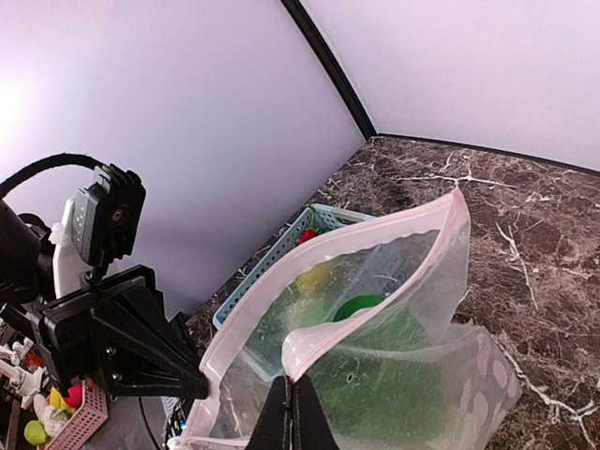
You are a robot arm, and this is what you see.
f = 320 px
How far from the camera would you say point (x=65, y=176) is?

55 centimeters.

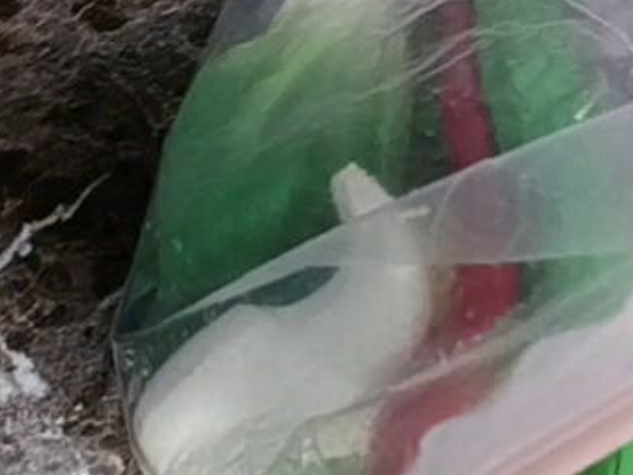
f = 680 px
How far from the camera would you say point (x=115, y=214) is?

21 centimeters.

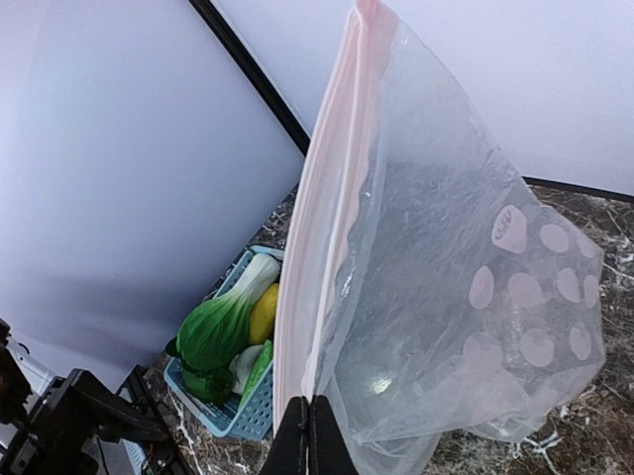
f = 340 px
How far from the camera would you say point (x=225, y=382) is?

51 centimeters.

